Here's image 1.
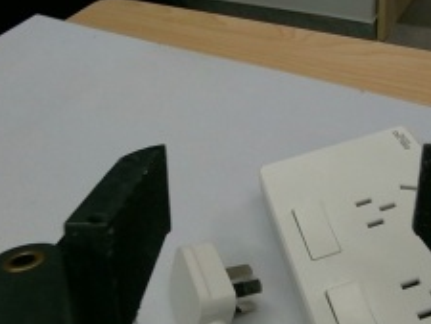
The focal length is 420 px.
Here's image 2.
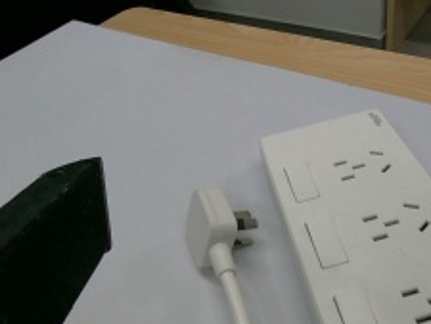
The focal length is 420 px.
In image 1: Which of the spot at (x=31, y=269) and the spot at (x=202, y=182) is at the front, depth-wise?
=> Pretty sure it's the spot at (x=31, y=269).
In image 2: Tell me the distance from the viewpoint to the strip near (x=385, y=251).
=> Estimated at 19.6 cm.
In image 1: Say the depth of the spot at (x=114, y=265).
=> Its depth is about 7.3 cm.
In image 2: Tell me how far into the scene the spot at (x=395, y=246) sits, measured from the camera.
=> Around 19.7 cm.
